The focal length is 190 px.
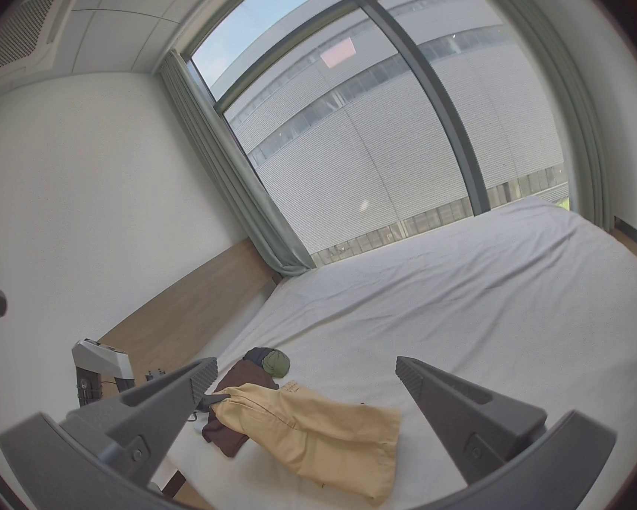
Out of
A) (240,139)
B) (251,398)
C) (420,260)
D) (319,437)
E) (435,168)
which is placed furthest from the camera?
(240,139)

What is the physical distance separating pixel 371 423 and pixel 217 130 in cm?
182.2

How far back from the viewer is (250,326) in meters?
1.11

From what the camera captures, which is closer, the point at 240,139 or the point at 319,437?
the point at 319,437

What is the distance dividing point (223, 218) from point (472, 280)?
161.6 cm

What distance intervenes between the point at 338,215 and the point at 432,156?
2.505 ft

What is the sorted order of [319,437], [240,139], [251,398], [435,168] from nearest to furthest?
[319,437] → [251,398] → [435,168] → [240,139]

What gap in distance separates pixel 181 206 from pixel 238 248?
52.2 cm

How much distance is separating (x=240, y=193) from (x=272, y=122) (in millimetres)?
597

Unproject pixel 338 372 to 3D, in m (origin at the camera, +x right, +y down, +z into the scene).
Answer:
(0.069, 0.368, 0.548)

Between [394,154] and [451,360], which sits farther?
[394,154]

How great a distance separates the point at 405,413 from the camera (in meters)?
0.34

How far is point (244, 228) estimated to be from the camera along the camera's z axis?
1489 mm

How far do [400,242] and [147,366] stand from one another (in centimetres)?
161.5

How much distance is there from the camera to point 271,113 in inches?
48.80

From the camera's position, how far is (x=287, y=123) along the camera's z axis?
49.03 inches

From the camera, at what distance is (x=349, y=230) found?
4.762 ft

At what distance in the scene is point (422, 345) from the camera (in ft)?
1.61

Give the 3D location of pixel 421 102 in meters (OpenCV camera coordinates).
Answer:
(0.657, -0.957, 0.949)

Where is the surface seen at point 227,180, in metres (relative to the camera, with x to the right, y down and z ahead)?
(-0.702, -0.585, 1.363)

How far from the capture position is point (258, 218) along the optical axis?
144.5cm

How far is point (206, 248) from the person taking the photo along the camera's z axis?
1.24m

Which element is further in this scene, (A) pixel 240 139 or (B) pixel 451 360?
(A) pixel 240 139
